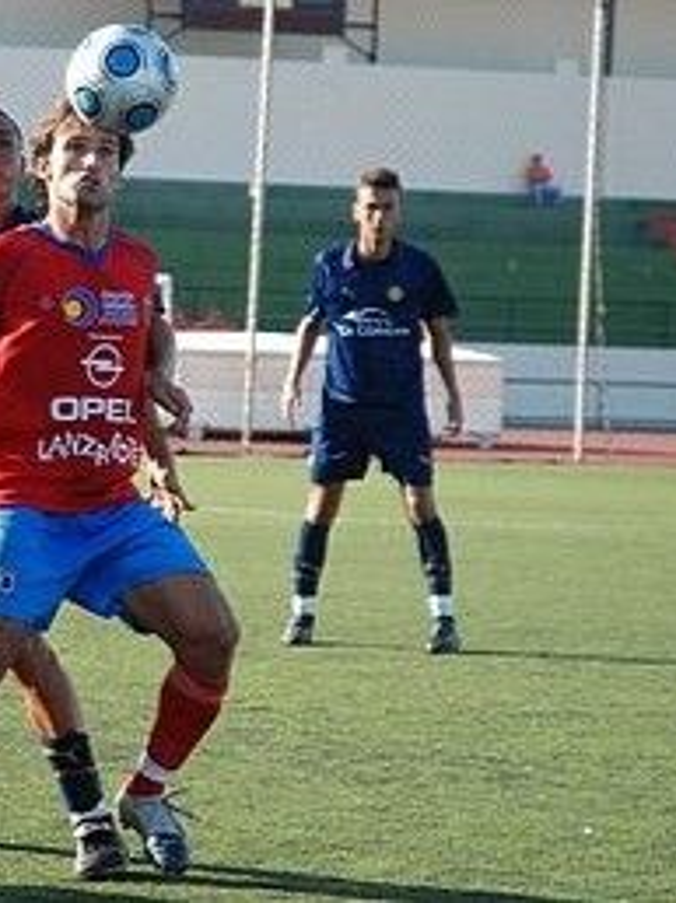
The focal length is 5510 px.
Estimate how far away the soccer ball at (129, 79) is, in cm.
1476.9
